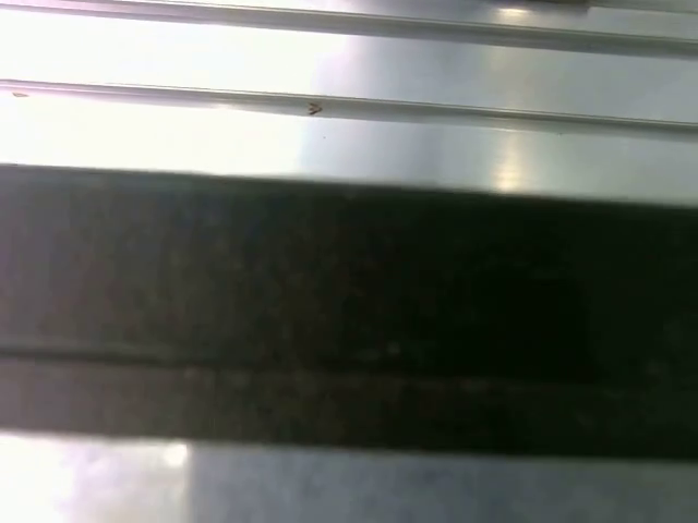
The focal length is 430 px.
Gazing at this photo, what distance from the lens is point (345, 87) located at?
19.6 cm

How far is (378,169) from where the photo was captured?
0.197 metres

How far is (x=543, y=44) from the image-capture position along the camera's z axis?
200 millimetres

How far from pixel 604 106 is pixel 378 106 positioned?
0.104 m

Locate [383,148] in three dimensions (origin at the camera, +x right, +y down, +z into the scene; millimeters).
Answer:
(17, -54, 197)

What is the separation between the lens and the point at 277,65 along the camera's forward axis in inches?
7.71

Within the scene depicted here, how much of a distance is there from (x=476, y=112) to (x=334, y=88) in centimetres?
6.6

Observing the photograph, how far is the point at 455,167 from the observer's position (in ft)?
0.647

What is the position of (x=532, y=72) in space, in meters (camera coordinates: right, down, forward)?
(0.086, -0.090, 0.198)

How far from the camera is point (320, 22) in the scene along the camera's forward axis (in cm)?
19.7

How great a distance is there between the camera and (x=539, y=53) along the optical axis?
19.8 centimetres

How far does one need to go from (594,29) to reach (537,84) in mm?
38

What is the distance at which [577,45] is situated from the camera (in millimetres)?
200

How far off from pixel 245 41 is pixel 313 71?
0.034 metres

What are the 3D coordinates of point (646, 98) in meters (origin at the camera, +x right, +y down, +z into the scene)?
(0.139, -0.078, 0.198)

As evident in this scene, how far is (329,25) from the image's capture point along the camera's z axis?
0.648 feet

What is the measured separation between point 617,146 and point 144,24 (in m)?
0.223

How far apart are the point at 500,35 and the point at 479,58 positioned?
16 millimetres
